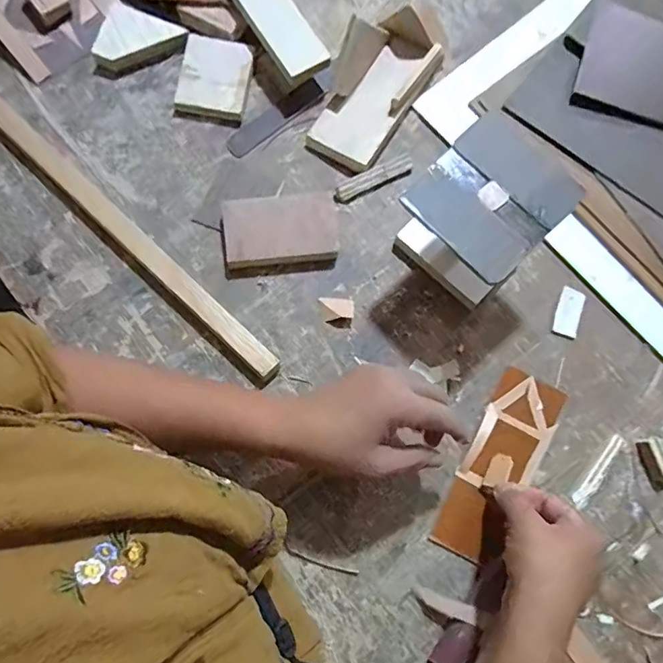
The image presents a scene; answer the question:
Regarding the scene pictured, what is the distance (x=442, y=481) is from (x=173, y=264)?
0.32m

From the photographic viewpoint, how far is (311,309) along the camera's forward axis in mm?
453

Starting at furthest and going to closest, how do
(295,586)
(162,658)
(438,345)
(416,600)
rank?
(438,345) > (416,600) > (295,586) > (162,658)

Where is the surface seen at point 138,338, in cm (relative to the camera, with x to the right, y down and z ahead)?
(-18.1, 0.8, 43.9)

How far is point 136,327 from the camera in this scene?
44.3cm

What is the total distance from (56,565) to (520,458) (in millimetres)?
371

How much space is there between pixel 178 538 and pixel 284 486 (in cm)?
19.3

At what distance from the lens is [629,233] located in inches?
19.19

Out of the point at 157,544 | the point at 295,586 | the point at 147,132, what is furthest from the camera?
the point at 147,132

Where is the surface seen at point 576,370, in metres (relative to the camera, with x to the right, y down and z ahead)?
(0.228, 0.039, 0.456)

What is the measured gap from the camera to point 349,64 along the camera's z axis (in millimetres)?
488

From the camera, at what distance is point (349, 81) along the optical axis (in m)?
0.50

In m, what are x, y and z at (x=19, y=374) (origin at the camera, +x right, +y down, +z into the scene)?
(-0.192, 0.027, 0.284)

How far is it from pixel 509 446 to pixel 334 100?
14.74 inches

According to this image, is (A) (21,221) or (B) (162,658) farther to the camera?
(A) (21,221)

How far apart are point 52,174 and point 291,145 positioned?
0.783 ft

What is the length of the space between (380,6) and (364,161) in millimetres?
194

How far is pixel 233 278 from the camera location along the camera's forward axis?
1.508ft

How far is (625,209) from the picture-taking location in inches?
19.42

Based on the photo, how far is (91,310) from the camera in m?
0.45

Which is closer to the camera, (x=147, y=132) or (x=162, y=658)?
(x=162, y=658)

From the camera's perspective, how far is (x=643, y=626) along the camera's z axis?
393mm

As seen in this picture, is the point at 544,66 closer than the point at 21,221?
No
